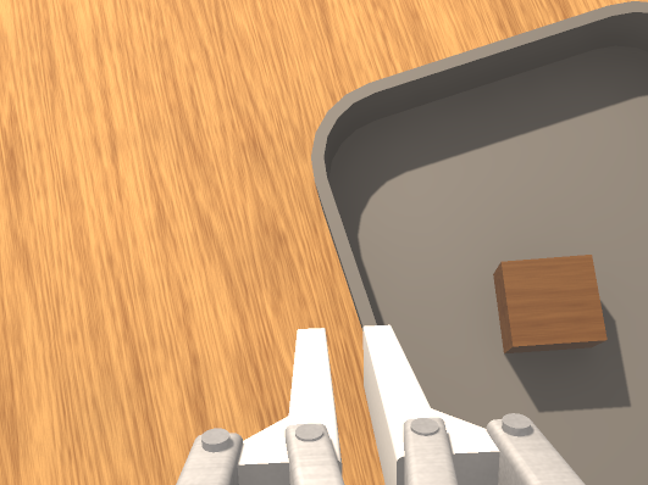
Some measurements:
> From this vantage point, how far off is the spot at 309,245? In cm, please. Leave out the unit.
30.3
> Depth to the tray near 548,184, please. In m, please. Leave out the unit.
0.299
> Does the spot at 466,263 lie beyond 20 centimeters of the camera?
yep
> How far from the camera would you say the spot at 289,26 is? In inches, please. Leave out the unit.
13.3
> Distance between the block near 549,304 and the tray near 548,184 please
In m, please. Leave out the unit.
0.062
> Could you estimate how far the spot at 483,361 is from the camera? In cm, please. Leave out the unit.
27.9
